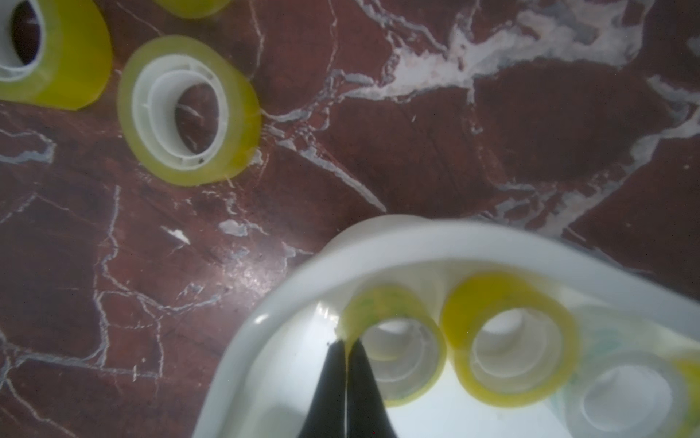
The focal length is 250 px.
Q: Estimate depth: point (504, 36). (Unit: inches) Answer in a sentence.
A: That's 3.7in.
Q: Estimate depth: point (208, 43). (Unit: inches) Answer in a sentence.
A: That's 3.9in.
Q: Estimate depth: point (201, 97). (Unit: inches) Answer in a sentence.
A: That's 4.0in.
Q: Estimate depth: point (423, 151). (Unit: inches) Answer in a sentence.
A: That's 4.1in.
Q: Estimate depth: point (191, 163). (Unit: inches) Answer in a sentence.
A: That's 3.7in.
